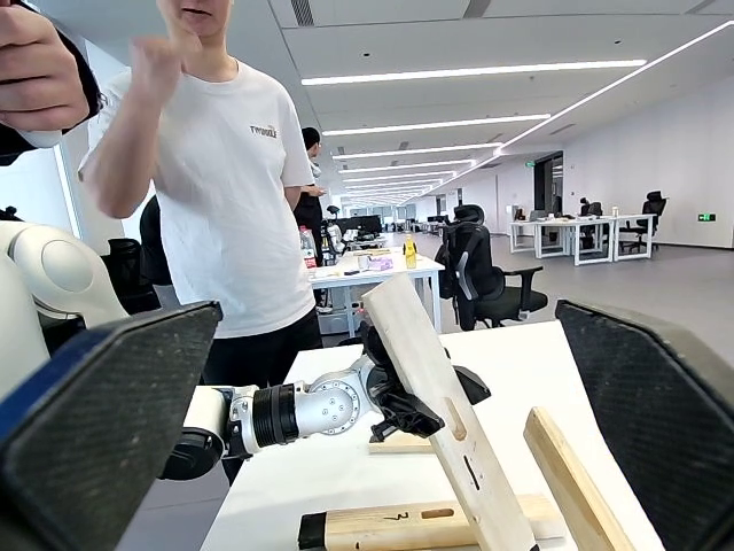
Estimate the real-world distance between the spot at pixel (34,307) and the held leg located at (476,465).
A) 632 mm
B) 1225 mm
C) 2376 mm
D) 326 mm
D) 326 mm
Could you tell me how far apart the spot at pixel (108,305) and the spot at pixel (187,35) really are?
A) 359 mm
B) 647 mm
B) 647 mm
Using depth, how far is the spot at pixel (164,451) from the spot at pixel (427,354)?
A) 509 mm
B) 220 mm
C) 335 mm
B) 220 mm
For the spot at pixel (187,35) and the spot at pixel (34,307), how much farther from the camera is the first?
A) 924 mm
B) 1943 mm
C) 440 mm
D) 209 mm
C) 440 mm
depth from camera for the spot at pixel (181,466)
A) 487 mm
B) 296 mm
B) 296 mm
What's the distance to the spot at pixel (236,424) from the camera position?
A) 2125 mm
B) 330 mm
C) 1142 mm
D) 614 mm
B) 330 mm
Give the 3D distance separating the spot at pixel (236,424) and the spot at pixel (181,466).
A) 126 mm
B) 81 mm
C) 52 mm
D) 195 mm
C) 52 mm
